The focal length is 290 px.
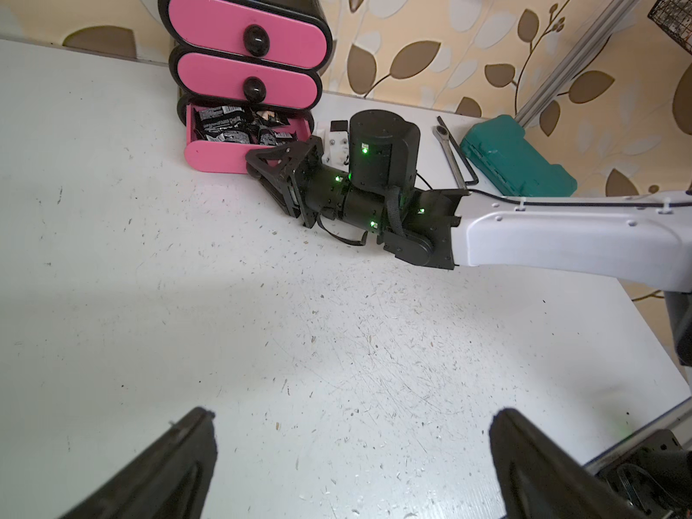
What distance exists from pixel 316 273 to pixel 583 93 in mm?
828

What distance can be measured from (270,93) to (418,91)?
430mm

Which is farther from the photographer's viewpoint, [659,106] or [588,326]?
[659,106]

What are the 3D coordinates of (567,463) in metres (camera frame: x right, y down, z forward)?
(0.053, 0.046, 0.068)

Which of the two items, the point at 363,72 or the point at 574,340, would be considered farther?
the point at 363,72

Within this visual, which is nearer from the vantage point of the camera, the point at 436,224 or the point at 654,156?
the point at 436,224

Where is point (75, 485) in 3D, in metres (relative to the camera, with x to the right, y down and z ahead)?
(-0.221, 0.173, 0.246)

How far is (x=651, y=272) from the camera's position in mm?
218

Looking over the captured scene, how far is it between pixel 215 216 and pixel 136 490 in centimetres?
36.8

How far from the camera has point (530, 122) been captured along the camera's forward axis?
838 millimetres

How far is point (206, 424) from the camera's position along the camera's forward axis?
0.309 feet

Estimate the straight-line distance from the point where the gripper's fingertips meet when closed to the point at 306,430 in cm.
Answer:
25.2

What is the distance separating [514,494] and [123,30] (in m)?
0.697

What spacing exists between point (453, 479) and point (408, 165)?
1.101 ft

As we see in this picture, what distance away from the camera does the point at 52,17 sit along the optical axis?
0.444 meters

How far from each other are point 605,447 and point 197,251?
2.056ft

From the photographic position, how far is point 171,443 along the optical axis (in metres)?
0.078

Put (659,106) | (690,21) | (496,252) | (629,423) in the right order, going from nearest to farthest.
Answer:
(496,252) → (629,423) → (690,21) → (659,106)

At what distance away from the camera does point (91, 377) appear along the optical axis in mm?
280

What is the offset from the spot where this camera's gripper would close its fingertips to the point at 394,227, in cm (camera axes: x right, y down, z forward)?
(5.0, -8.2, 21.6)

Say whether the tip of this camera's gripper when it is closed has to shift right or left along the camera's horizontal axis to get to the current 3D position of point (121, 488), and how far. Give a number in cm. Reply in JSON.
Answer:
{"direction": "left", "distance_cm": 5.2}

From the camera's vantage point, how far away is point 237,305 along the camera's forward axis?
1.149 feet

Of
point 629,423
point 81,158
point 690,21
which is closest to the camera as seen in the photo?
point 81,158

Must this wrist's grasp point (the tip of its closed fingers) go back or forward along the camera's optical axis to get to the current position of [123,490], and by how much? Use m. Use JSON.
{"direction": "back", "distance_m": 0.031}

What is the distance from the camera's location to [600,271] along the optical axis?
24.0 cm

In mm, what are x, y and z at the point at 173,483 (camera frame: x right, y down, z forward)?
(-46, 56, 79)

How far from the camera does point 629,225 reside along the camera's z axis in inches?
8.51
